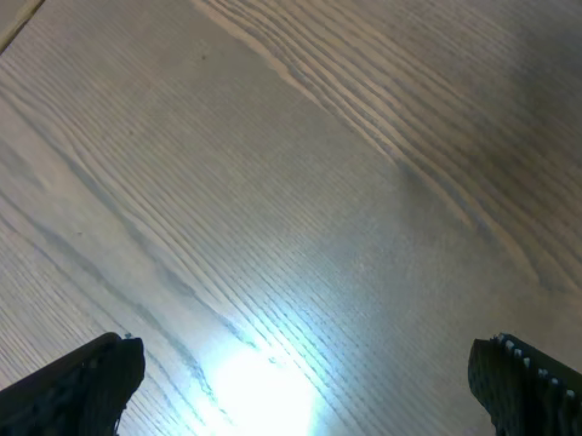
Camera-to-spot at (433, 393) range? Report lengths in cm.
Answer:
29.4 cm
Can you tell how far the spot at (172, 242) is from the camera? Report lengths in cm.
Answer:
35.0 cm
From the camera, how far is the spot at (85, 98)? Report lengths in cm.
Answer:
38.3 cm
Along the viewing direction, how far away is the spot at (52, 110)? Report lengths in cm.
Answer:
38.9 cm
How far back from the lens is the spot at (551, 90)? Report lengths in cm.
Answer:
29.6 cm
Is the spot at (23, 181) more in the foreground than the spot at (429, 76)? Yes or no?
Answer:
No
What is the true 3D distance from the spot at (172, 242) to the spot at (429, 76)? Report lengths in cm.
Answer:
25.9 cm
